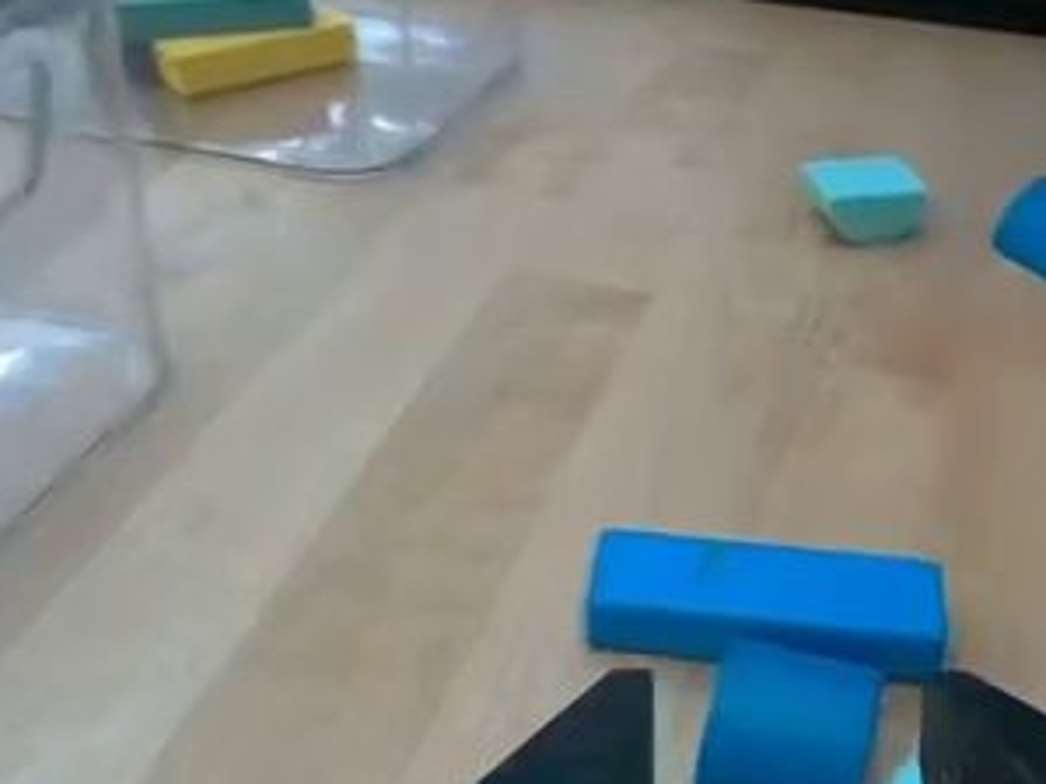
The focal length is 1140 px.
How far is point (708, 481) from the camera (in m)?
0.286
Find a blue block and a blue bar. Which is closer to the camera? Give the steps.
Blue block: at (781, 740), depth ≈ 20.6 cm
Blue bar: at (771, 593), depth ≈ 23.7 cm
Compare the depths: 20.6 < 23.7
Answer: blue block
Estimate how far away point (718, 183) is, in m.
0.408
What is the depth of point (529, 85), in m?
0.470
